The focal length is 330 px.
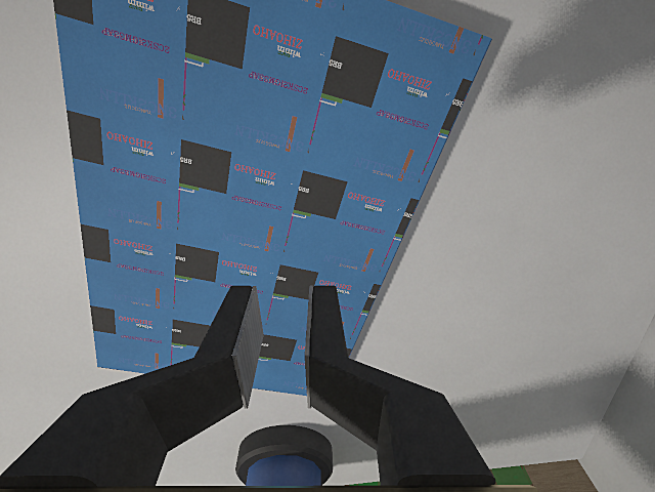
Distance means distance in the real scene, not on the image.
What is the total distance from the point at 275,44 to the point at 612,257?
0.779ft

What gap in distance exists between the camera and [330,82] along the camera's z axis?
14.2cm

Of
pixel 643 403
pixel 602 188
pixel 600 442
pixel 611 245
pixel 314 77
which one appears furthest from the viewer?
pixel 600 442

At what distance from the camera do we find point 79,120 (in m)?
0.147

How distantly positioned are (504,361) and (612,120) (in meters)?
0.182

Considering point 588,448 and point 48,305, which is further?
point 588,448

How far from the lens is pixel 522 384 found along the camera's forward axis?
27.7 cm

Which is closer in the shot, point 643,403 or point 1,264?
point 1,264

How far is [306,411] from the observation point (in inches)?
11.26

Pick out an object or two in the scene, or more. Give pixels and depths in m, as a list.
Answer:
- book [249,161]: 0.159 m

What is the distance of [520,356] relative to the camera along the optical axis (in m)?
0.258

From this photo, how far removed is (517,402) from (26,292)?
1.265 feet

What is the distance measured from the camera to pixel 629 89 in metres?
0.160

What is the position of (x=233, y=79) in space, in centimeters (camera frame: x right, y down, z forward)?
(-4.0, -7.1, 14.0)

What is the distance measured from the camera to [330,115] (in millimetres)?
149

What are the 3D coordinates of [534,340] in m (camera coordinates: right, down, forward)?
(0.158, 0.072, 0.250)

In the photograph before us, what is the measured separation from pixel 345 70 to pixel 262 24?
3.7 cm

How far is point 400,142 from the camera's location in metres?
0.157
